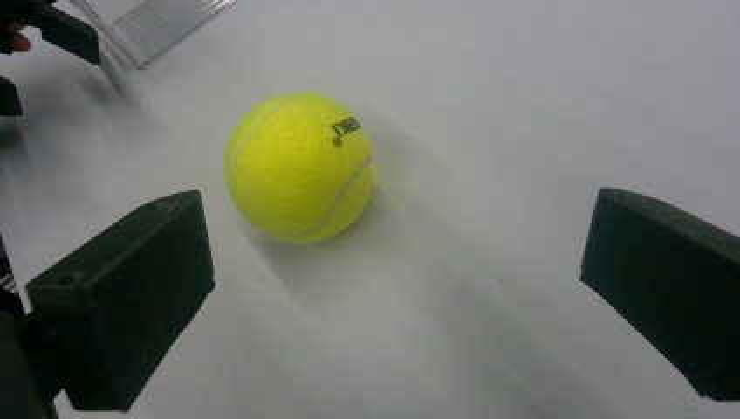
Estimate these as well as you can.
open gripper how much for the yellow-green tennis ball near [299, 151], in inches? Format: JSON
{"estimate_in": 2.4}
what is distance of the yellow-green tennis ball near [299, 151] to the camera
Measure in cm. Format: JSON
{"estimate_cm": 14.1}
